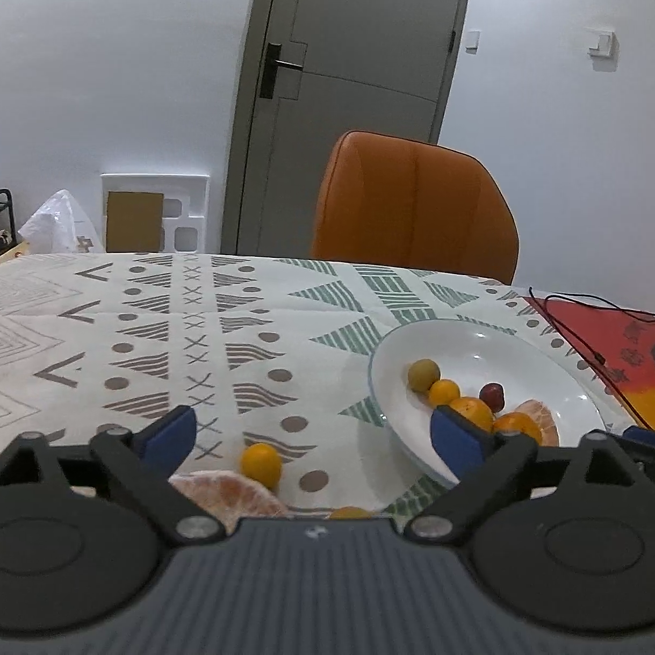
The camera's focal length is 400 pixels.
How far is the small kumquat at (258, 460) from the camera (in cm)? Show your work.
Actual size ≈ 2.6 cm
Edge pixels: (242, 451), (281, 474)
Size in pixels = sqrt((281 - 242)^2 + (474 - 451)^2) = 45 px
Distance = focal length * actual size / size in pixels = 400 * 2.6 / 45 = 23.1 cm
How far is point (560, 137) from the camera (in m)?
0.950
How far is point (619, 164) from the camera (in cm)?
75.4
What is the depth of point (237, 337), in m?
0.331
